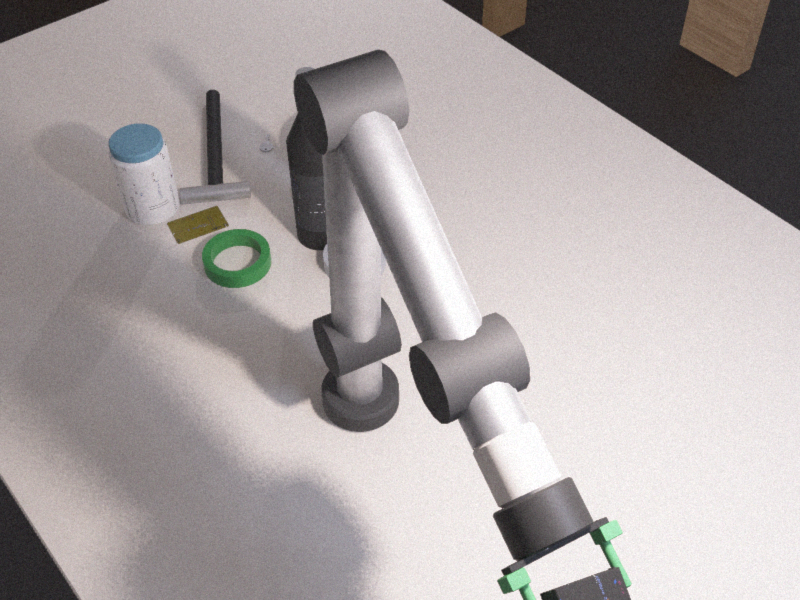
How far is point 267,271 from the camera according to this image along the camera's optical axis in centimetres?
153.7

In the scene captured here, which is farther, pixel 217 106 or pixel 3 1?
pixel 3 1

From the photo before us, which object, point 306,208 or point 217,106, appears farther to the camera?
point 217,106

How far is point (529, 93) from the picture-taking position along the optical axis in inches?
71.99

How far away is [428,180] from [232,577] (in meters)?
0.745

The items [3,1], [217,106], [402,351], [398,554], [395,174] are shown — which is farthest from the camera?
[3,1]

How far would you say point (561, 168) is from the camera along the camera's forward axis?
1.692 m

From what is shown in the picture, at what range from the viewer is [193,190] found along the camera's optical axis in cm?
162.5

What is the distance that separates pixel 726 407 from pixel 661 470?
14.3cm

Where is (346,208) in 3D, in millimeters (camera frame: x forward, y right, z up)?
(1053, -55, 95)

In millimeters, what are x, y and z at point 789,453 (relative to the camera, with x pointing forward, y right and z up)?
(1315, 503, -198)

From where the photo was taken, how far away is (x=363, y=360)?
1246 millimetres

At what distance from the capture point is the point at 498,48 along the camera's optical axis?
6.307 feet

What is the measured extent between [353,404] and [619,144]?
0.714m

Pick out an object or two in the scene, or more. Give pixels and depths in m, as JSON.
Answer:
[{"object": "card", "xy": [197, 224], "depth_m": 1.609}]

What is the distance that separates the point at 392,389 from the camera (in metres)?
1.347

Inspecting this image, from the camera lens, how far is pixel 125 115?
179.8 centimetres

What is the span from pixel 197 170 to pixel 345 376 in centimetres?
57.7
